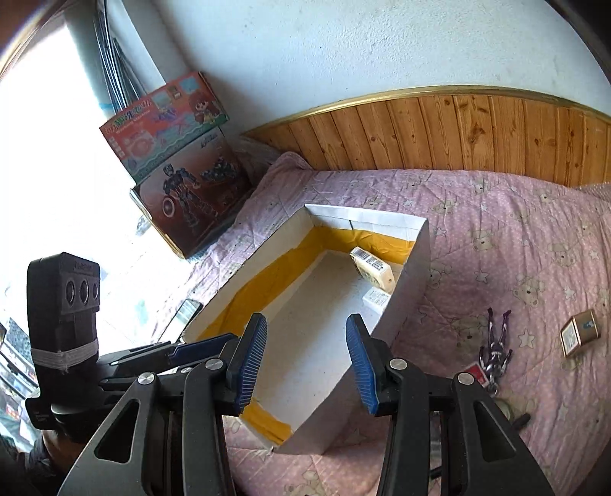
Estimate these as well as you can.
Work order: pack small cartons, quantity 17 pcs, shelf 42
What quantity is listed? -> 17 pcs
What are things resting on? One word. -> Bed
How far apart are the point at (x=496, y=349) and point (x=409, y=358) in real space, point to point? A rough figure will do. -> They're about 5 inches apart.
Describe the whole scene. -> A large open white box lined with brown tape sits on a pink quilted cover, with two small cartons inside it. Black gripper jaws with blue tips reach in from the bottom, and a second gripper-like device is at the left. Colorful toy boxes are stacked by a bright window, a curved wooden headboard runs along the wall, and a few small items lie on the right.
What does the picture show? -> A gripper with blue-tipped jaws is held over an open white box on a pink-covered bed, with small items and toy boxes around it.
